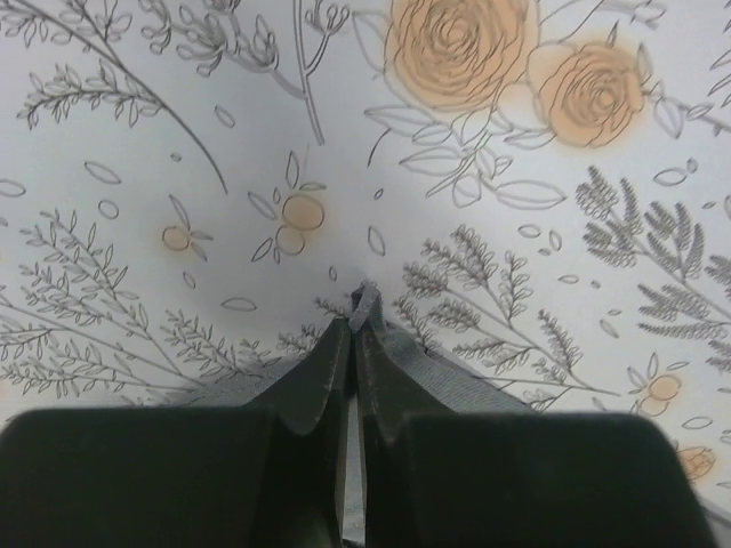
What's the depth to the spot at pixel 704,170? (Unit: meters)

about 0.13 m

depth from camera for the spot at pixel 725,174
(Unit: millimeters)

about 128 mm

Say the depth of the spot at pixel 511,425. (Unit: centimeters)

about 3 cm

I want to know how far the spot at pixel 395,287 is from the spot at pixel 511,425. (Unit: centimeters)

about 11 cm

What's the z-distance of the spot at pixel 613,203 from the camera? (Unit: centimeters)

about 13 cm

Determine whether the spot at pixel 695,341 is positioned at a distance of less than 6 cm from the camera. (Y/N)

N

